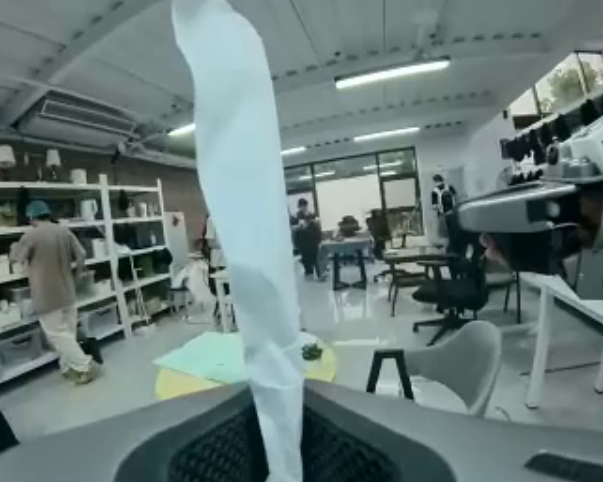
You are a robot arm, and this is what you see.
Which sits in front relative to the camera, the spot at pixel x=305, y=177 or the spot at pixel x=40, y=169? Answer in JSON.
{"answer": "spot at pixel x=40, y=169"}
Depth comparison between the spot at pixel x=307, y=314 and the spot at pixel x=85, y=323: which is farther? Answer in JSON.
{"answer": "spot at pixel x=307, y=314"}
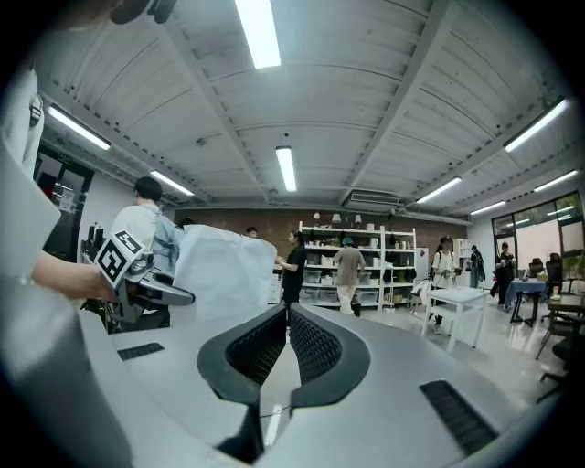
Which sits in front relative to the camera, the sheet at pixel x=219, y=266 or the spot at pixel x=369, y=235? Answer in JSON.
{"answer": "sheet at pixel x=219, y=266"}
